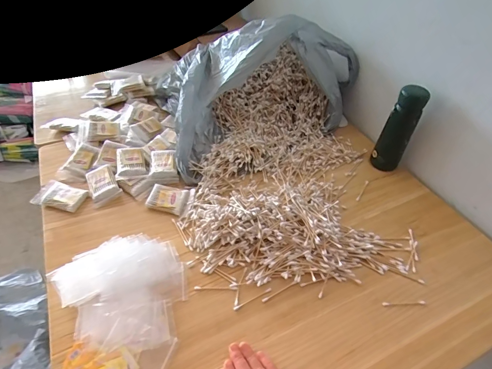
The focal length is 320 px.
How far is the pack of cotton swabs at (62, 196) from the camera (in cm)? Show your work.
Opposite edges: (30, 202), (88, 191)
True size ≈ 11.5 cm
Apparent size = √((88 - 30)² + (202 - 191)²) = 59 px
Distance from the camera = focal length × true size / apparent size = 320 × 11.5 / 59 = 62.4 cm
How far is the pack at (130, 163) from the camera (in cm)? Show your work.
Opposite edges: (116, 163), (147, 163)
True size ≈ 6.4 cm
Apparent size = 147 - 116 = 31 px
Distance from the camera = focal length × true size / apparent size = 320 × 6.4 / 31 = 66.1 cm
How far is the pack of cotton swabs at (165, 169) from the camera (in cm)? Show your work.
Opposite edges: (163, 150), (163, 184)
True size ≈ 7.2 cm
Apparent size = 184 - 150 = 34 px
Distance from the camera = focal length × true size / apparent size = 320 × 7.2 / 34 = 67.8 cm
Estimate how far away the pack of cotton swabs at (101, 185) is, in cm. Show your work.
Opposite edges: (92, 170), (107, 201)
True size ≈ 7.1 cm
Apparent size = √((107 - 92)² + (201 - 170)²) = 34 px
Distance from the camera = focal length × true size / apparent size = 320 × 7.1 / 34 = 66.8 cm
